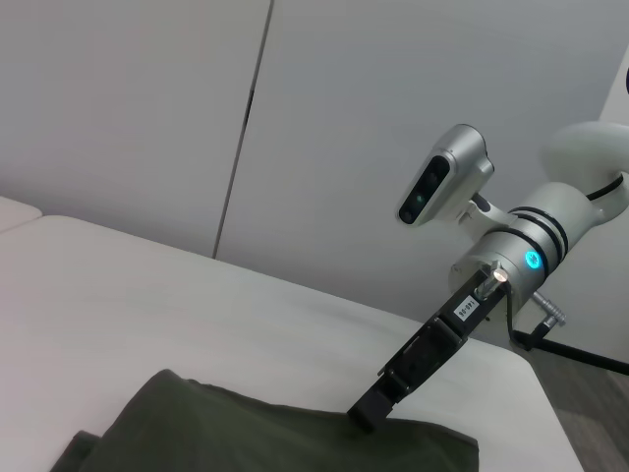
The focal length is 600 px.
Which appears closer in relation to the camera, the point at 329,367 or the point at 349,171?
the point at 329,367

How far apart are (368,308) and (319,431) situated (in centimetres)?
28.8

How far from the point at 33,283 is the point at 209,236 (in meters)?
0.254

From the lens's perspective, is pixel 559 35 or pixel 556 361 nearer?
pixel 559 35

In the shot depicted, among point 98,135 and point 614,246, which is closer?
point 98,135

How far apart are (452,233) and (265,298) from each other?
247 mm

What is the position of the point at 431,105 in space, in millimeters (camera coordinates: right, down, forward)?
(142, -155, 692)

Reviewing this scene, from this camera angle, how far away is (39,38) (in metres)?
0.720

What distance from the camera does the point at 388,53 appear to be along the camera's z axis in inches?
26.79

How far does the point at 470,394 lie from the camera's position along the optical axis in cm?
56.4

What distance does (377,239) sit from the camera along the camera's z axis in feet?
2.444

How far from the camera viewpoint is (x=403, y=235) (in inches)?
29.14

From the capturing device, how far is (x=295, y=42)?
688 millimetres

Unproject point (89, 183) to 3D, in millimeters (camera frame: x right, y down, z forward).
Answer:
(-277, -72, 765)

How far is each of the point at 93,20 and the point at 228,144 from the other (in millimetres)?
209

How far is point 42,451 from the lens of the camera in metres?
0.355

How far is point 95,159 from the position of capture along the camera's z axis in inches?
29.73

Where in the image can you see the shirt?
(266, 437)
